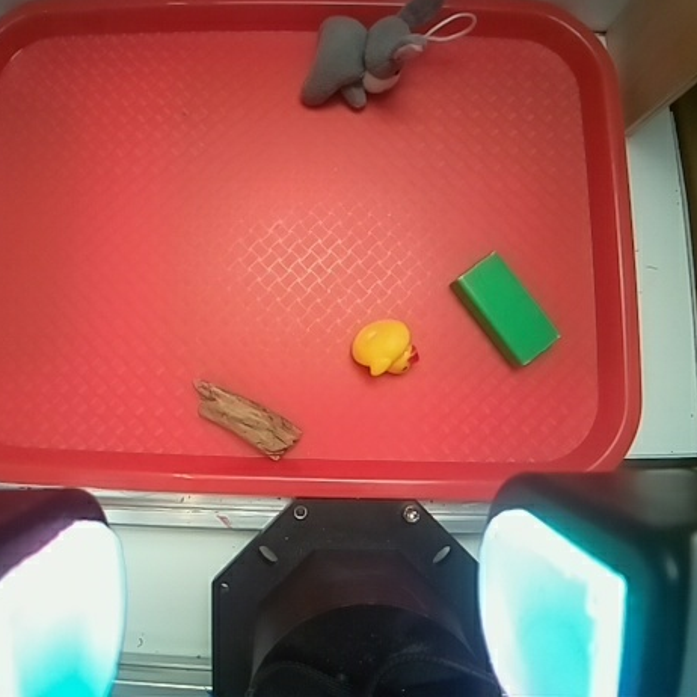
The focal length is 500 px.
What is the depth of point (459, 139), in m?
0.307
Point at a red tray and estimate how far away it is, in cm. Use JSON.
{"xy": [275, 471], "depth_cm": 27.8}
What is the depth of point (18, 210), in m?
0.305
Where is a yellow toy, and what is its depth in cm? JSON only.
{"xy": [383, 349], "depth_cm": 28.2}
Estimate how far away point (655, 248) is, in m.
0.302
